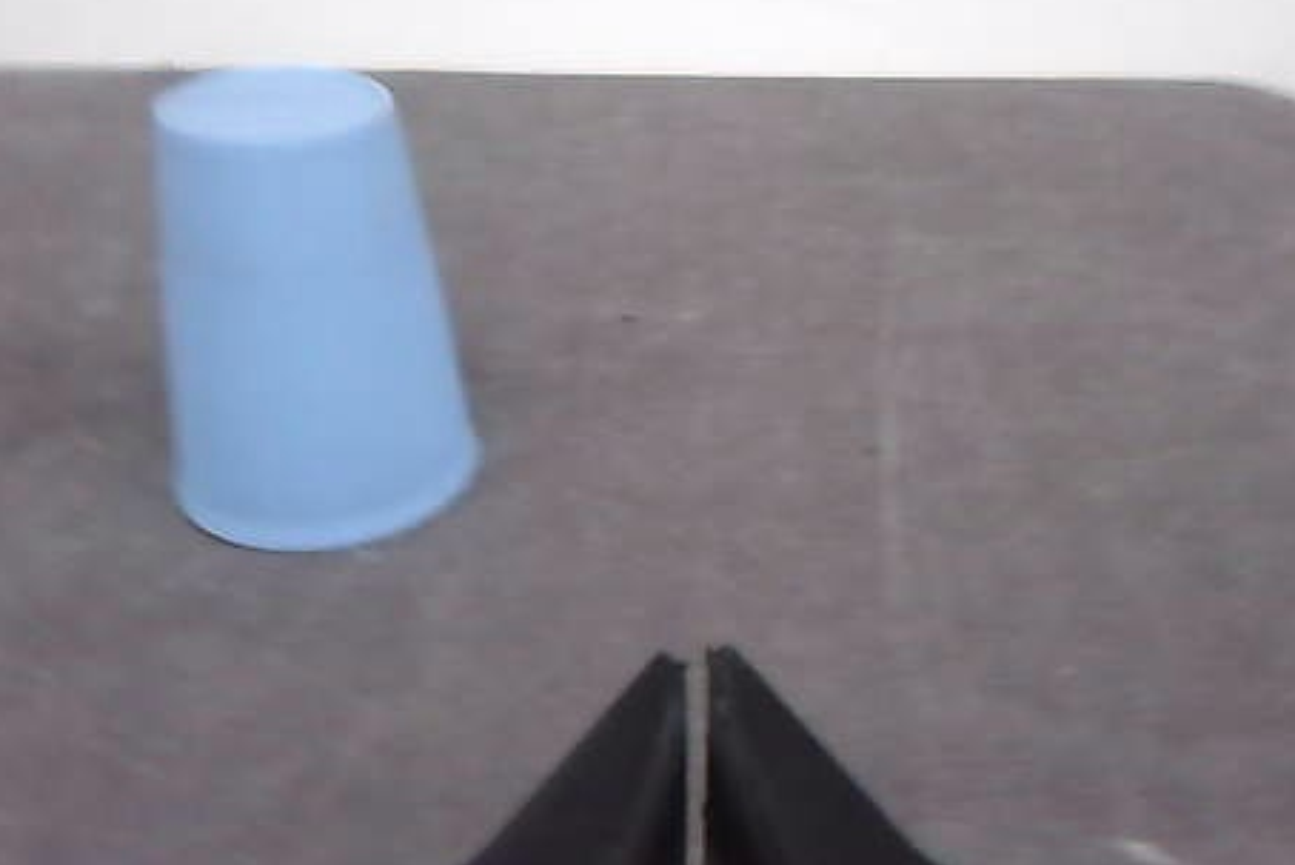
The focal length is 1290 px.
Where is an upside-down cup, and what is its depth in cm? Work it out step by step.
Position in the image: (306, 309)
Endpoints: (298, 70), (332, 548)
Apparent span = sqrt((332 - 298)^2 + (548 - 70)^2) = 479 px
Real span: about 12.4 cm
Depth = focal length * real span / apparent span = 1290 * 12.4 / 479 = 33.4 cm
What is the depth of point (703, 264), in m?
0.502
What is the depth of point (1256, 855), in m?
0.263
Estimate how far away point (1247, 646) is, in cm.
31.8
